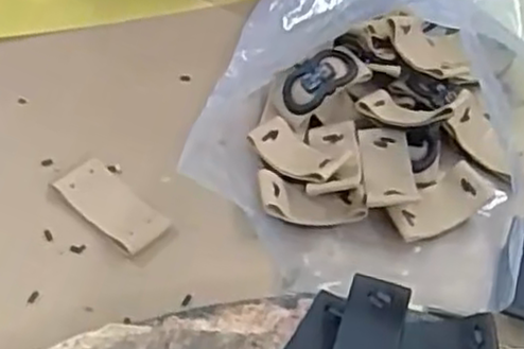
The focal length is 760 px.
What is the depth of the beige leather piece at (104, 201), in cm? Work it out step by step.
Endpoints: (69, 171), (152, 242)
Real size ≈ 5.7 cm
Size in the image = sqrt((152 - 69)^2 + (242 - 171)^2) = 109 px
Depth = focal length * real size / size in the image = 760 * 5.7 / 109 = 39.7 cm
